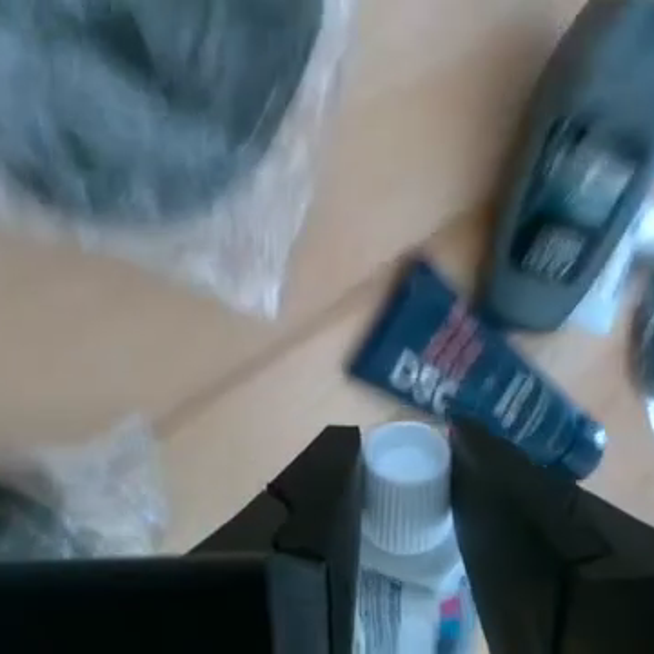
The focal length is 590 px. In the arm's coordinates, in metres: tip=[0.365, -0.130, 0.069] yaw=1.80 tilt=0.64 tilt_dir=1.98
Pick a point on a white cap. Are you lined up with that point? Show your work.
White cap: at (402, 491)
Going straight down, the gripper lands at: (262, 367)
Gap right in the image ≈ -0.012 m (as if seen from straight overhead; perspective puts the point's pixel right of the landing spot)
Gap up in the image ≈ -0.001 m
Image right, in the arm's axes = (cos(yaw), sin(yaw)) = (cos(1.80), sin(1.80)) = (-0.227, 0.974)
Image up, in the arm's axes = (-sin(yaw), cos(yaw)) = (-0.974, -0.227)
Move = gap right · image right + gap up · image up = -0.012 · (-0.227, 0.974) + (-0.001) · (-0.974, -0.227) = (0.004, -0.011) m
New position = tip + move = (0.365, -0.130) + (0.004, -0.011) = (0.369, -0.141) m
Length of the move = √(0.004² + (-0.011)²) = 0.012 m
Lined up (within 0.02 m)? 0.012 < 0.02, so yes
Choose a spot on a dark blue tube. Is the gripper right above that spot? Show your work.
Dark blue tube: at (478, 371)
Going straight down, the gripper lands at: (262, 367)
Gap right in the image ≈ 0.071 m
Gap up in the image ≈ -0.012 m
Image right, in the arm's axes = (cos(yaw), sin(yaw)) = (cos(1.80), sin(1.80)) = (-0.227, 0.974)
Image up, in the arm's axes = (-sin(yaw), cos(yaw)) = (-0.974, -0.227)
Move = gap right · image right + gap up · image up = 0.071 · (-0.227, 0.974) + (-0.012) · (-0.974, -0.227) = (-0.004, 0.072) m
New position = tip + move = (0.365, -0.130) + (-0.004, 0.072) = (0.361, -0.058) m
Length of the move = √((-0.004)² + 0.072²) = 0.072 m
Lined up (within 0.02 m)? 0.072 ≥ 0.02, so no
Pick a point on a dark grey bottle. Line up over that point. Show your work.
Dark grey bottle: at (589, 155)
Going straight down, the gripper lands at: (262, 367)
Gap right in the image ≈ 0.100 m
Gap up in the image ≈ 0.055 m
Image right, in the arm's axes = (cos(yaw), sin(yaw)) = (cos(1.80), sin(1.80)) = (-0.227, 0.974)
Image up, in the arm's axes = (-sin(yaw), cos(yaw)) = (-0.974, -0.227)
Move = gap right · image right + gap up · image up = 0.100 · (-0.227, 0.974) + 0.055 · (-0.974, -0.227) = (-0.076, 0.085) m
New position = tip + move = (0.365, -0.130) + (-0.076, 0.085) = (0.289, -0.045) m
Length of the move = √((-0.076)² + 0.085²) = 0.114 m
Already lined up (within 0.02 m)? 0.114 ≥ 0.02, so no
